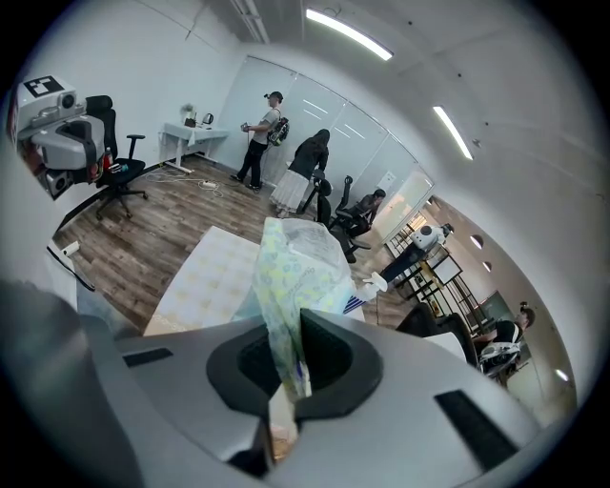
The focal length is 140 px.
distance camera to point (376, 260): 10.3 feet
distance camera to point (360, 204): 9.2 feet
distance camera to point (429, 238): 6.3 feet
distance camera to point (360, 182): 10.1 feet
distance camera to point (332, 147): 8.7 feet
